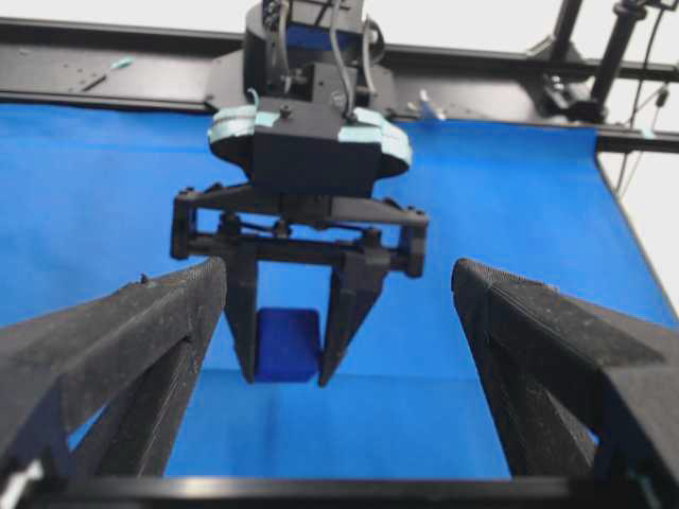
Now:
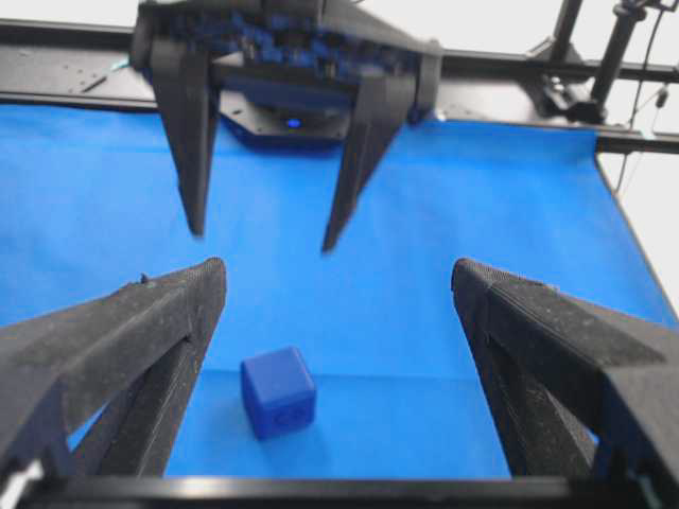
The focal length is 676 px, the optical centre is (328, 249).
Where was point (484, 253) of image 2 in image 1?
[483, 252]
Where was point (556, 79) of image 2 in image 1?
[556, 78]
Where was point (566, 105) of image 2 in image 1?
[566, 104]
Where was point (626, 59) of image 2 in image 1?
[626, 58]
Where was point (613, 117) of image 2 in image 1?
[613, 116]
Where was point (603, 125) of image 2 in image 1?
[603, 124]
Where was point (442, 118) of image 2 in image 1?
[442, 117]
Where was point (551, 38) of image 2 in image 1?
[551, 37]
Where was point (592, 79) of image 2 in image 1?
[592, 78]
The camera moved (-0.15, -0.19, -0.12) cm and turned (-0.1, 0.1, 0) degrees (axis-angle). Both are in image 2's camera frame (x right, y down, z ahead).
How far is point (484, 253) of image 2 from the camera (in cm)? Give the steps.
In image 1: (483, 252)
Lens distortion: small
Corrected for the turn = (483, 252) rotated by (0.1, -0.1, 0) degrees = (482, 251)
Parallax in x = 482 - 484 = -2 px, too small to triangulate
Depth by eye ~ 59.5 cm
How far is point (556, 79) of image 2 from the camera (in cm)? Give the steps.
In image 1: (556, 78)
Lens distortion: small
Corrected for the turn = (556, 78) rotated by (0.1, -0.1, 0) degrees = (555, 77)
Parallax in y = 77 - 79 = -2 px, too small to triangulate
Depth by eye ~ 84.1 cm
